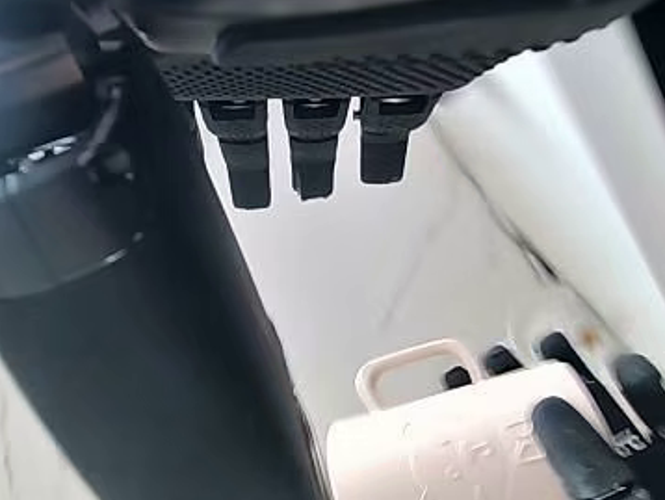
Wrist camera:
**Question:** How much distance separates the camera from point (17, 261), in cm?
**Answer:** 6.0

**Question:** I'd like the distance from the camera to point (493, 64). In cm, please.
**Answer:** 7.5

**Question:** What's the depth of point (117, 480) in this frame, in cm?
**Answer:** 7.9

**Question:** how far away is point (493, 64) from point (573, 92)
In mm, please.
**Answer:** 256

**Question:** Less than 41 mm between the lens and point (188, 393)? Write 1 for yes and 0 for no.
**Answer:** 0

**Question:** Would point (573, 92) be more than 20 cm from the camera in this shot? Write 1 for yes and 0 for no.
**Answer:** 1

